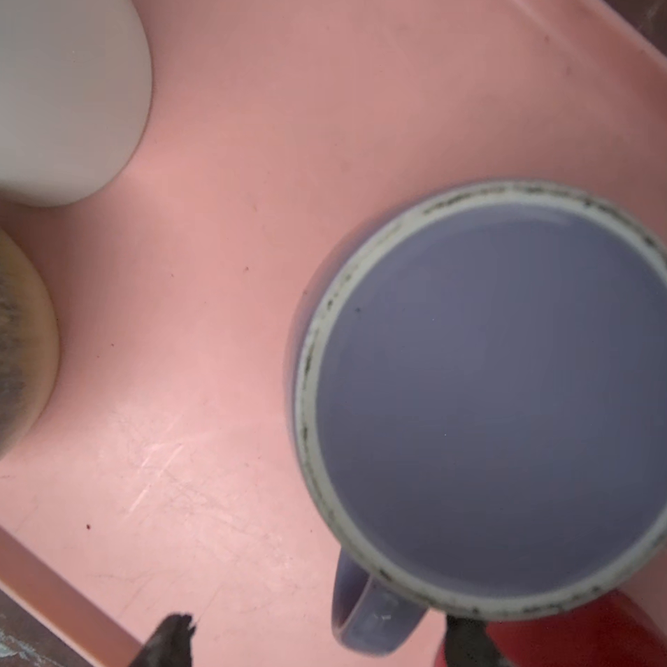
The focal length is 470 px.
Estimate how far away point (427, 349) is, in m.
0.084
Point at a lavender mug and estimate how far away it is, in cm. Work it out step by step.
Pixel: (504, 389)
Opposite edges: (461, 187), (549, 614)
Size in the image = sqrt((549 - 461)^2 + (614 - 187)^2) = 436 px
Real size ≈ 7.4 cm
Depth = focal length * real size / size in the image = 470 * 7.4 / 436 = 8.0 cm
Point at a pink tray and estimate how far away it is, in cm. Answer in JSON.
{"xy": [368, 74], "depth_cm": 15.9}
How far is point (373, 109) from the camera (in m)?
0.160
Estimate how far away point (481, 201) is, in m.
0.079
